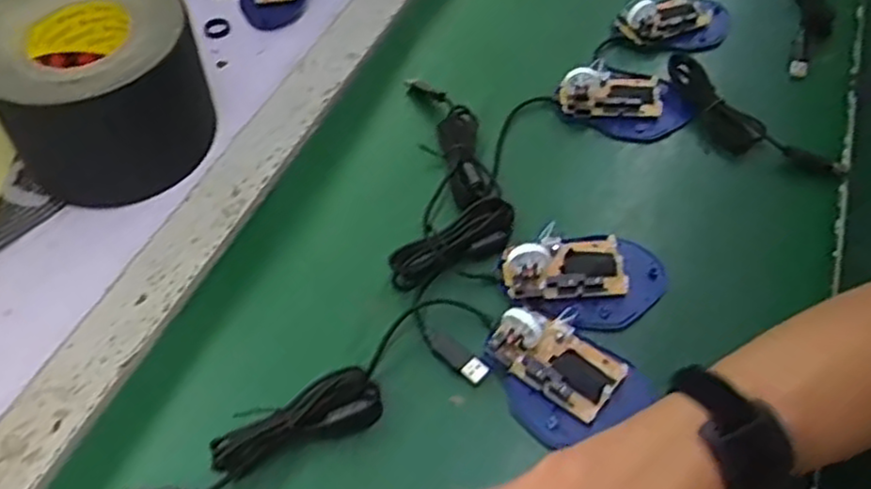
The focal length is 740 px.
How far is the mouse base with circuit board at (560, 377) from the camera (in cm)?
43.0
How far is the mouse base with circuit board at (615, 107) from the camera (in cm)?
57.7
